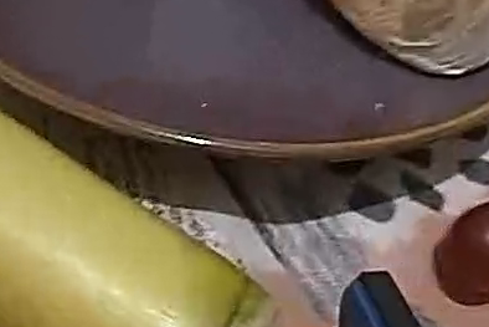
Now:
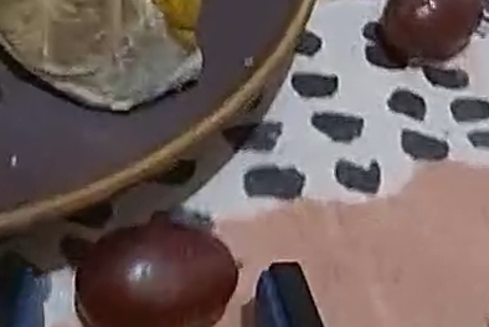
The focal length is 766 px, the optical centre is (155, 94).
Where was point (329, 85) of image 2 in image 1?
out of view
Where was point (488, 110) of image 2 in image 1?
out of view
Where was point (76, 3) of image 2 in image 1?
out of view
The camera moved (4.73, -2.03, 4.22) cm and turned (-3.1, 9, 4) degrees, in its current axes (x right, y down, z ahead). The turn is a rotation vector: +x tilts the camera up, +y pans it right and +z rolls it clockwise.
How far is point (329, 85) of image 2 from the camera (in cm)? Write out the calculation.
Same point in image 1: out of view, so can't triangulate
Estimated depth ~ 16.3 cm
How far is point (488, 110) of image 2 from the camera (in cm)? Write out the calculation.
Same point in image 1: out of view, so can't triangulate
Estimated depth ~ 16.5 cm
